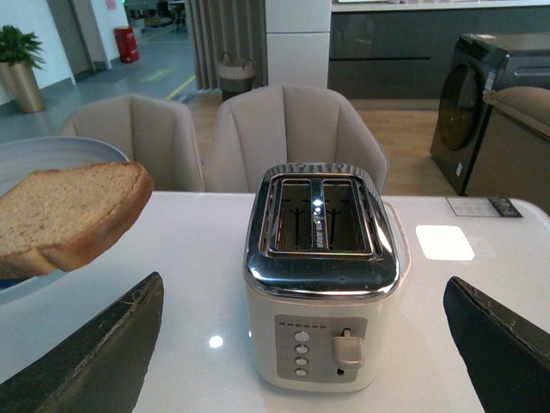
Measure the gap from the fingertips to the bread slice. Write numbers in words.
Twenty centimetres.
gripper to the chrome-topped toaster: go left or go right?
Right.
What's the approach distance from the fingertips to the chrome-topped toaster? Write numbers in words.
Seventeen centimetres.
